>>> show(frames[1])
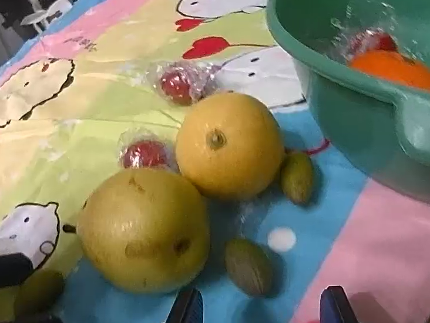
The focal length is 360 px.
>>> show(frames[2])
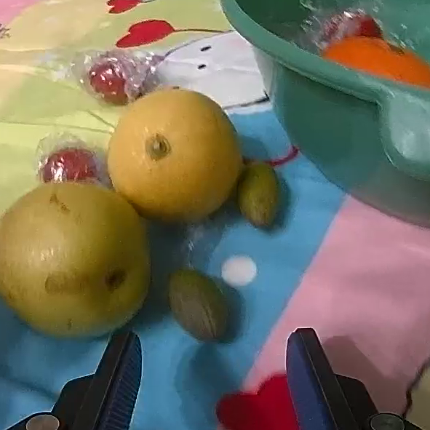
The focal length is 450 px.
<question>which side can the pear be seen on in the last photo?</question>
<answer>left</answer>
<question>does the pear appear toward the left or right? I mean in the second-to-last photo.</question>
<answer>left</answer>
